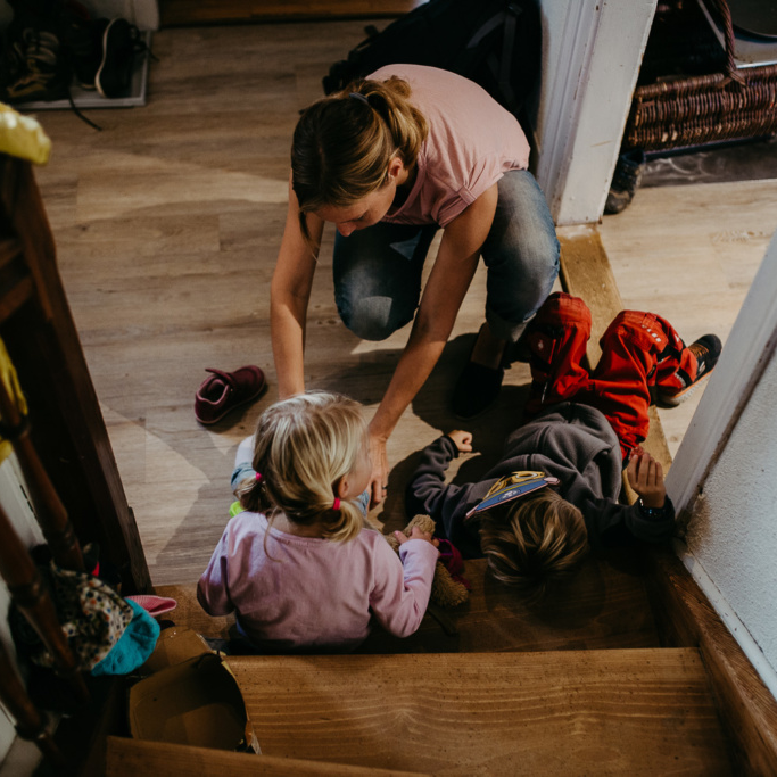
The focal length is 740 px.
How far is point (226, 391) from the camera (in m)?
1.84
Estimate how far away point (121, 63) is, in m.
2.58
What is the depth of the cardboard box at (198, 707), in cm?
111.7
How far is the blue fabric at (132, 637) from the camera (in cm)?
96.1
